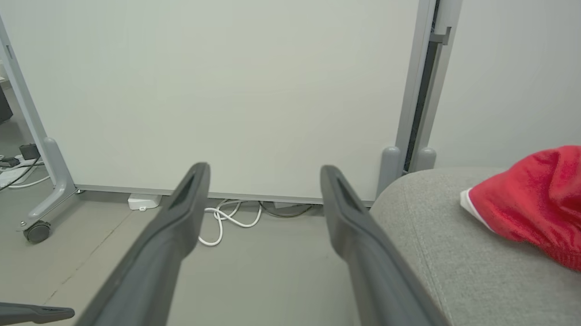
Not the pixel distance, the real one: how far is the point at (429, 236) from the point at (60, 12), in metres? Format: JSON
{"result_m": 0.851}

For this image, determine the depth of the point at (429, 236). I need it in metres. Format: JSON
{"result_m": 0.293}

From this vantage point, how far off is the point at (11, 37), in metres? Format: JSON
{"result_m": 0.625}

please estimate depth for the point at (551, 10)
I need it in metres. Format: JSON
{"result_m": 0.514}

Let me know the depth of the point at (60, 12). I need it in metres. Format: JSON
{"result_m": 0.588}

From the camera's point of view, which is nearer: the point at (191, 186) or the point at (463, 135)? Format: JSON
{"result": "point at (191, 186)"}

